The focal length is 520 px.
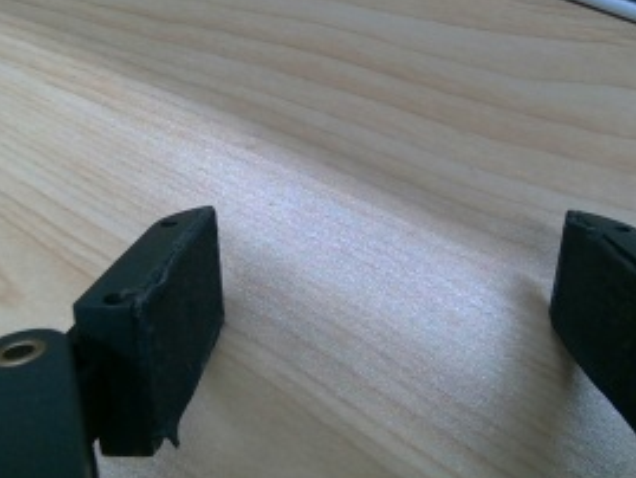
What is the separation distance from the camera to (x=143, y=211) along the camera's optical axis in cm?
11.9

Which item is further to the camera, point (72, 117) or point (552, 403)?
point (72, 117)

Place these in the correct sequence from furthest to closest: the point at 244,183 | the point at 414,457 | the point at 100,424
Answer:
the point at 244,183 > the point at 414,457 > the point at 100,424

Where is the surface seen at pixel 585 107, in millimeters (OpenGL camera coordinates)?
(69, 34, -127)

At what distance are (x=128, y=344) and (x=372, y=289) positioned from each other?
0.181 ft

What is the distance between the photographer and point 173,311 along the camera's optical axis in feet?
0.239

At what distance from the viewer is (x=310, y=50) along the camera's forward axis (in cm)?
14.0

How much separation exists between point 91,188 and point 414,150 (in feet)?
0.253

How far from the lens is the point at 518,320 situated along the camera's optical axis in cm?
10.3

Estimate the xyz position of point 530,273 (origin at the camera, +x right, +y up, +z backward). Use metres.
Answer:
(0.046, -0.007, -0.108)

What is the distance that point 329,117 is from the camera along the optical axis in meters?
0.129

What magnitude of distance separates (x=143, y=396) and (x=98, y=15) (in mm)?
126

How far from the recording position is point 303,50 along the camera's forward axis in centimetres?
14.0

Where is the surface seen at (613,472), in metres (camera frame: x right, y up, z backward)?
(0.053, -0.042, -0.089)

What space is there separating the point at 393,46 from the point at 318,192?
5.2cm

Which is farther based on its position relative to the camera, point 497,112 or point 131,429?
point 497,112

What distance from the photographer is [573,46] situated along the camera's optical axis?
13.7 centimetres

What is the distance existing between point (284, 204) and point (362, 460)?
5.6 cm

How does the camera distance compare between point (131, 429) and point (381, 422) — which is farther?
point (381, 422)

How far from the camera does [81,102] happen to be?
0.135m

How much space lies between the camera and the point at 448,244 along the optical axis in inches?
4.38

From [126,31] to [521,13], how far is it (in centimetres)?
11.3

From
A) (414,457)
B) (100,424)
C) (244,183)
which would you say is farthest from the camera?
(244,183)
